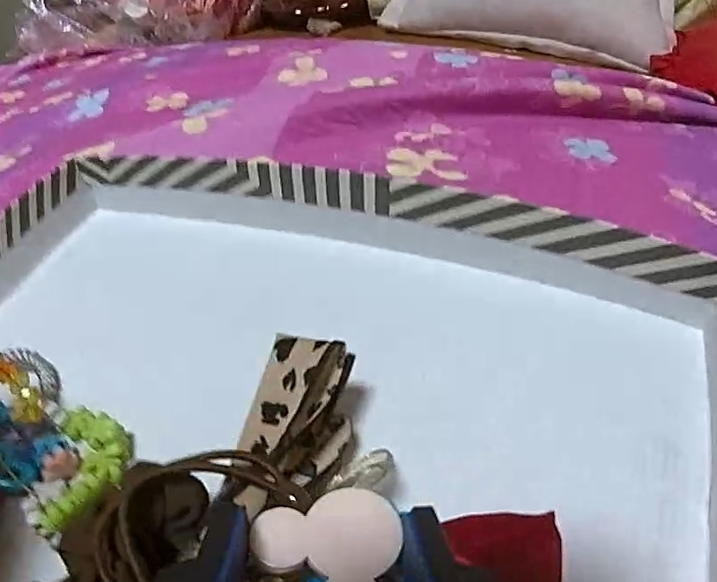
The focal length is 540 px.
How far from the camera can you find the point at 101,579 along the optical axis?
0.324 ft

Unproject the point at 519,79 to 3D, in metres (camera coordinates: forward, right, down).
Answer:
(0.356, 0.115, -0.155)

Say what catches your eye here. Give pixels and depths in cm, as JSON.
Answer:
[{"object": "leopard-print clip", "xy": [295, 397], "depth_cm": 14.8}, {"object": "red cloth", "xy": [506, 555], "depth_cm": 10.6}]

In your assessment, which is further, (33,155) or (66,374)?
(33,155)

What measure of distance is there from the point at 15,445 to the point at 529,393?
178mm

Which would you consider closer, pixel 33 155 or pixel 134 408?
pixel 134 408

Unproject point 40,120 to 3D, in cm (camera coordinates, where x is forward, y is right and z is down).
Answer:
(46.1, -31.4, -18.8)

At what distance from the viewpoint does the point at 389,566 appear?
0.109 m

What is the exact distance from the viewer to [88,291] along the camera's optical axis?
0.230 m

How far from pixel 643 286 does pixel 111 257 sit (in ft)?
0.796

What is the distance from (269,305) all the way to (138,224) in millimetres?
106

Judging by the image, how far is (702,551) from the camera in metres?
0.126

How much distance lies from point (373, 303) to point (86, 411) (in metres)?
0.116

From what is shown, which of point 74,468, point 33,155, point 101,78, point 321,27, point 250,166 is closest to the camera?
point 74,468

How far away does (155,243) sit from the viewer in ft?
0.830

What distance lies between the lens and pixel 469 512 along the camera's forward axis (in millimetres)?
143

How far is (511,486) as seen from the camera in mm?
149

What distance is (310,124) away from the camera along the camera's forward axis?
0.330 metres
